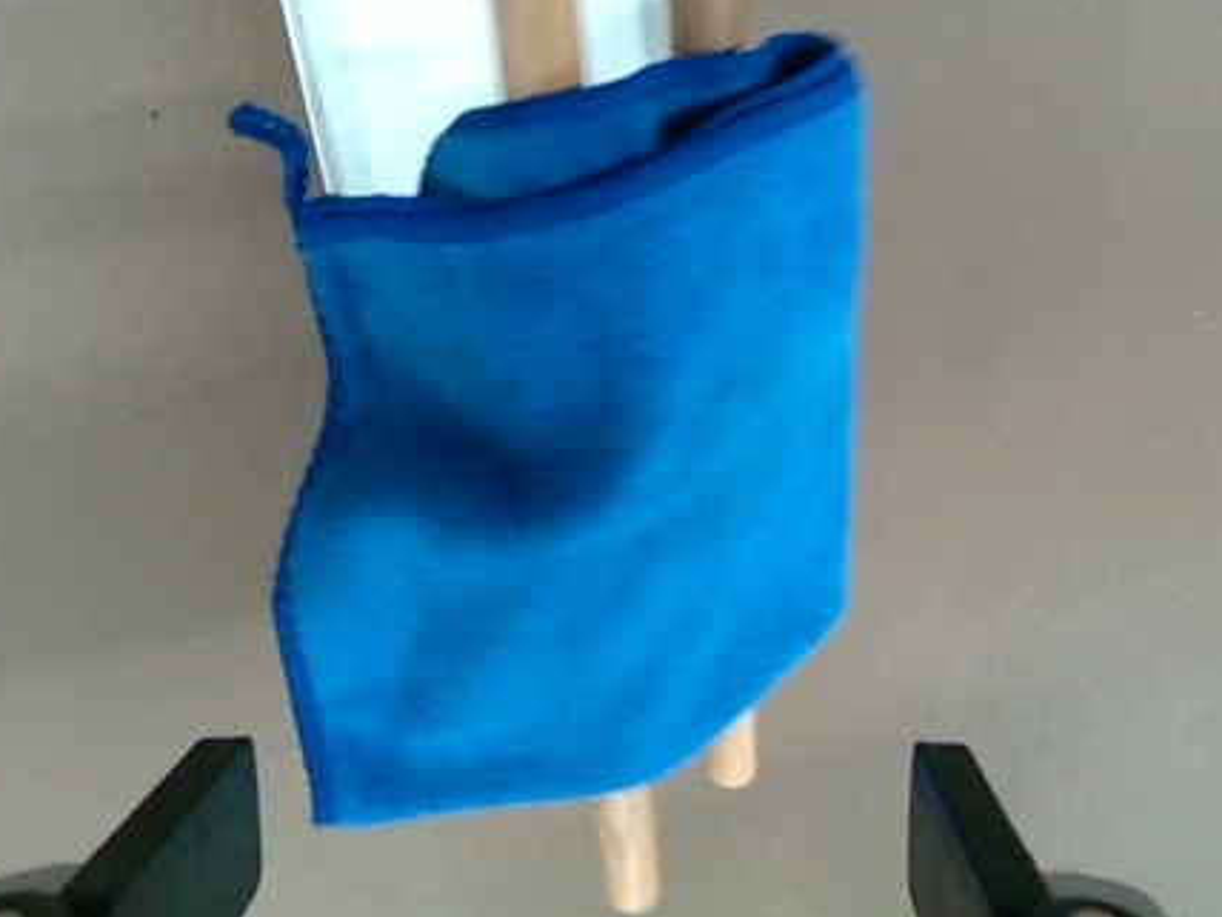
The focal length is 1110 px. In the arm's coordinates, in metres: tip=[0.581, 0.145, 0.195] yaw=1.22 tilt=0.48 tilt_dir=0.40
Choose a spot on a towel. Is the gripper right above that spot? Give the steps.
Towel: at (566, 544)
Where the gripper would land: (501, 603)
Offset right in the picture ≈ 0.012 m
Offset up in the picture ≈ 0.014 m
Picture right, in the arm's axes = (cos(yaw), sin(yaw)) = (cos(1.22), sin(1.22)) = (0.344, 0.939)
Picture up, in the arm's axes = (-sin(yaw), cos(yaw)) = (-0.939, 0.344)
Move = offset right * picture right + offset up * picture up = 0.012 * (0.344, 0.939) + 0.014 * (-0.939, 0.344) = (-0.009, 0.016) m
Goal = tip + move = (0.581, 0.145) + (-0.009, 0.016) = (0.572, 0.161) m
Length of the move = sqrt((-0.009)^2 + 0.016^2) = 0.018 m
Lined up (within 0.02 m)? 0.018 < 0.02, so yes
